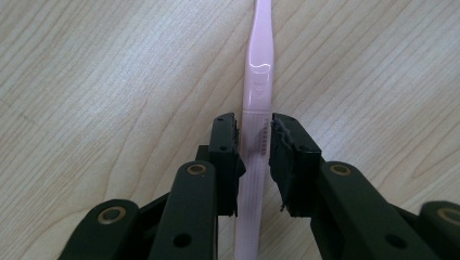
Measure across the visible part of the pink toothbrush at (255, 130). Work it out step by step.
Actual span ≈ 1.2 cm
Edge pixels: (240, 129), (269, 131)
Span in pixels = √((269 - 240)² + (131 - 129)²) = 29 px
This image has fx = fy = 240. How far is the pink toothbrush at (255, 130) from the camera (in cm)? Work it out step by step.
Depth = focal length × actual span / span in pixels = 240 × 1.2 / 29 = 9.9 cm
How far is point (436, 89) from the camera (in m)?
0.115
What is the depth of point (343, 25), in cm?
10.6
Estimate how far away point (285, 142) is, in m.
0.081
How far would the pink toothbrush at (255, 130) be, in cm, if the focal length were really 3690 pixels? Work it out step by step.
Depth = focal length × actual span / span in pixels = 3690 × 1.2 / 29 = 152.7 cm
